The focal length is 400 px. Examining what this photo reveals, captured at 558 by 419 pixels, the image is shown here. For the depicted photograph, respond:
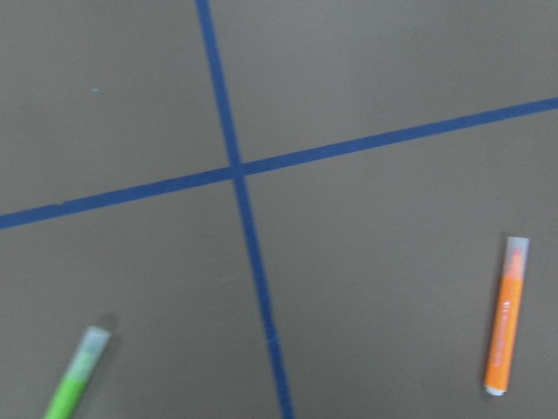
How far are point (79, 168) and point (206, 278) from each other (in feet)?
0.421

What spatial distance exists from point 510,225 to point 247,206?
23.4cm

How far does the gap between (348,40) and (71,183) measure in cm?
25.0

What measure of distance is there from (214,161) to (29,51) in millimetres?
160

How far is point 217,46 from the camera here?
0.324 meters

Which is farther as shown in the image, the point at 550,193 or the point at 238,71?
the point at 550,193

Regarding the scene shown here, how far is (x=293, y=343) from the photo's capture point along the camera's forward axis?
32.9 centimetres

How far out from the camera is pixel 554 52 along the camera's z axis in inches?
14.47

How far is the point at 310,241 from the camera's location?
0.332m

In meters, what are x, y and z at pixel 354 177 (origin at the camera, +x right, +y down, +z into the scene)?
(0.063, -0.028, 0.339)

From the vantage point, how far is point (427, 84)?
0.349m

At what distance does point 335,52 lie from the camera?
33.8cm

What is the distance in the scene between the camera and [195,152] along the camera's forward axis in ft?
1.050

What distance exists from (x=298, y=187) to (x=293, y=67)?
0.323 ft

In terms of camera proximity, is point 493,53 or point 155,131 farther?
point 493,53

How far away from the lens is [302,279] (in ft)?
1.086

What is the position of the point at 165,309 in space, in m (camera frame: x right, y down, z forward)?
(-0.089, 0.076, 0.315)

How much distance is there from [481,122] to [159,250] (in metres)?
0.296

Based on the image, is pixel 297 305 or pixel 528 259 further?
pixel 528 259

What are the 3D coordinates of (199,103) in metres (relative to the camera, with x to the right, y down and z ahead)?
(-0.063, -0.085, 0.321)

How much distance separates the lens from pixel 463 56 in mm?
355
